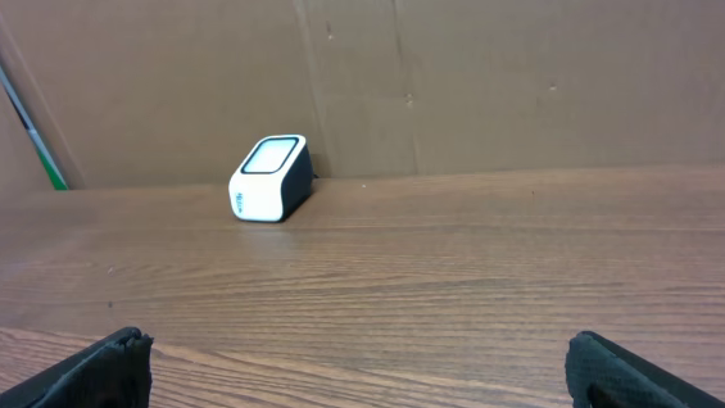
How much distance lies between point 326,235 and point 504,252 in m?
0.217

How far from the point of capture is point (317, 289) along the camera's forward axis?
0.432m

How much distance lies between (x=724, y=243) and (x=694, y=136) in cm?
19.6

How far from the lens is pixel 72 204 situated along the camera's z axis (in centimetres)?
82.2

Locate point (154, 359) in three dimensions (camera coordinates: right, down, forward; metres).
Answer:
(-0.188, 0.141, 0.379)

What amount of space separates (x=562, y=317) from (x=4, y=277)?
0.711 meters

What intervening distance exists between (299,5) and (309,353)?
473 millimetres

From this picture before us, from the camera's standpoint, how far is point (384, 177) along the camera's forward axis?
2.161 feet

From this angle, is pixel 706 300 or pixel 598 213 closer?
pixel 706 300

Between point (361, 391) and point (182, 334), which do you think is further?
point (182, 334)

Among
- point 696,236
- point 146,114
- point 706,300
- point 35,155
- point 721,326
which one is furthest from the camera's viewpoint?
point 35,155

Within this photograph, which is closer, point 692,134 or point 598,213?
point 598,213

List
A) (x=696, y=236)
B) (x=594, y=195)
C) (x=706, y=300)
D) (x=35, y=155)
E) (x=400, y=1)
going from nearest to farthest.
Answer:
(x=706, y=300) < (x=696, y=236) < (x=594, y=195) < (x=400, y=1) < (x=35, y=155)

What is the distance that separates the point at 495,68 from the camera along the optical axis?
544 millimetres

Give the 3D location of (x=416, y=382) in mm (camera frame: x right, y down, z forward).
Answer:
(40, 132, 306)

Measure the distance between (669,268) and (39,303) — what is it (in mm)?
680

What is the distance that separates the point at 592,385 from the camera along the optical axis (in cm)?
8.5

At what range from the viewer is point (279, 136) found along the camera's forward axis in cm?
63.9

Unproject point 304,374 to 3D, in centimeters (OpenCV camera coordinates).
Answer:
(-4.6, 13.5, 33.3)

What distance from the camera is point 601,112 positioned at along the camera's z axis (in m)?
0.529

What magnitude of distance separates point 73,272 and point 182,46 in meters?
0.383

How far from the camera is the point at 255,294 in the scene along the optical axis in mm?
442

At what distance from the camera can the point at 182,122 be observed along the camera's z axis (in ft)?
2.486
